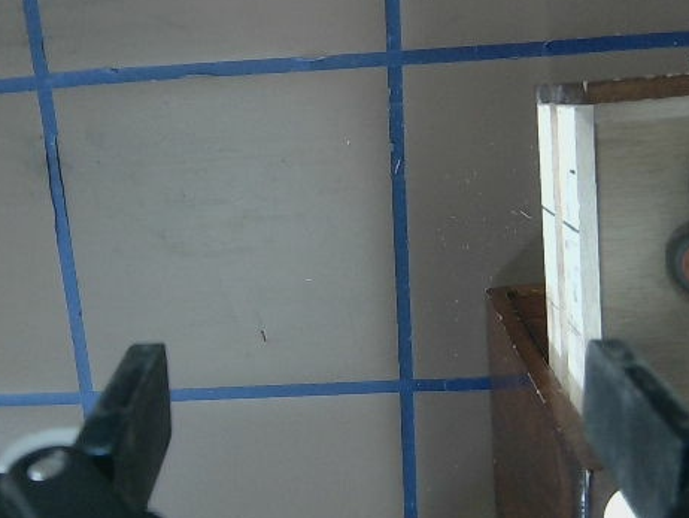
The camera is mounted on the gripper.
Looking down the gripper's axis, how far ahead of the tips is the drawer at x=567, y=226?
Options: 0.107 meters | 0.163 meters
0.163 meters
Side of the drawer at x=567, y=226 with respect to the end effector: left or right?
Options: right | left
right
